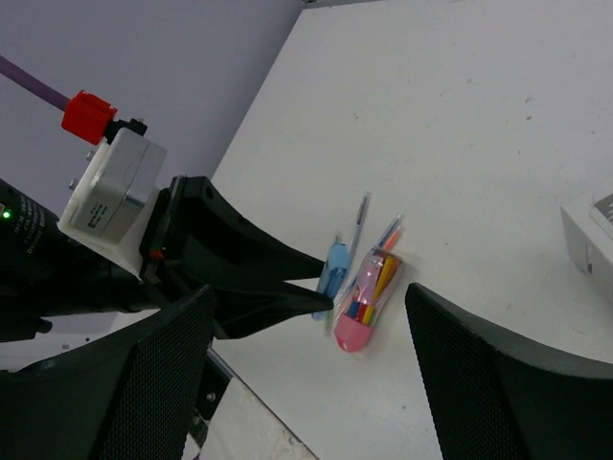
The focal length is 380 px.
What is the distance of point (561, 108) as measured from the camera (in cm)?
43.5

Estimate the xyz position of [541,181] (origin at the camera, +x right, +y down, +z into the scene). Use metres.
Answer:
(0.256, -0.061, 0.421)

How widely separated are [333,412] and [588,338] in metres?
0.291

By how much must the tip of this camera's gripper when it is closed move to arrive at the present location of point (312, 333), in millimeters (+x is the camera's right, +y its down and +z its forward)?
(-1, 120, 380)

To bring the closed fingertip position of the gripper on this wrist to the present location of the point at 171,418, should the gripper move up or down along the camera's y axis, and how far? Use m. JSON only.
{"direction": "down", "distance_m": 0.030}

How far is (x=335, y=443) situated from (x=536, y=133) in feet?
1.453

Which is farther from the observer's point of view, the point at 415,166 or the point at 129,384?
the point at 415,166

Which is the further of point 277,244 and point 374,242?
point 374,242

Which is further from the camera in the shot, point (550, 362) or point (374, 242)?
point (374, 242)

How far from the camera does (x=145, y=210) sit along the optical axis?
0.212 m

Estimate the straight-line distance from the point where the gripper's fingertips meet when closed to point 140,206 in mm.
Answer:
89

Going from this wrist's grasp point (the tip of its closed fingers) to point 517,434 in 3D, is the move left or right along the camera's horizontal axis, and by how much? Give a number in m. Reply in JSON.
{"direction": "right", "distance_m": 0.038}

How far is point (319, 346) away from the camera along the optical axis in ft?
1.693

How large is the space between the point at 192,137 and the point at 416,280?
58.4 centimetres

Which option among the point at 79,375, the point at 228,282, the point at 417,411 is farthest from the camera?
the point at 417,411

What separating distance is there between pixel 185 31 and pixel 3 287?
681mm

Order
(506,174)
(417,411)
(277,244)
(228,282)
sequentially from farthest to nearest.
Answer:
(506,174) > (417,411) > (277,244) > (228,282)

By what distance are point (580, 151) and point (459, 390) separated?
427mm

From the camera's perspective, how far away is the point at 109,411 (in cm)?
6.9

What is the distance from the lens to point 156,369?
3.51 inches

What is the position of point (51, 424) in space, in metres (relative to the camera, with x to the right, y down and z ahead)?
(-0.040, 0.029, 0.057)

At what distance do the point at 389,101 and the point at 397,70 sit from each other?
58mm

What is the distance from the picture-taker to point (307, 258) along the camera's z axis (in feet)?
0.912

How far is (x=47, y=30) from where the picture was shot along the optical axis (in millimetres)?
595

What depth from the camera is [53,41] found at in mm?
604

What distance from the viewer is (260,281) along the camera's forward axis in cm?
24.3

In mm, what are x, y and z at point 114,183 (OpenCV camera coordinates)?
(-89, -23, 166)
